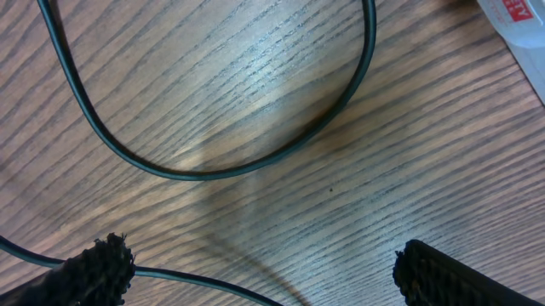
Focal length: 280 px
finger alignment to the white socket strip at (515,21)	3.1 inches to the right and 2.9 inches up
axial distance tip to the white socket strip at (515,21)	1.0 inches
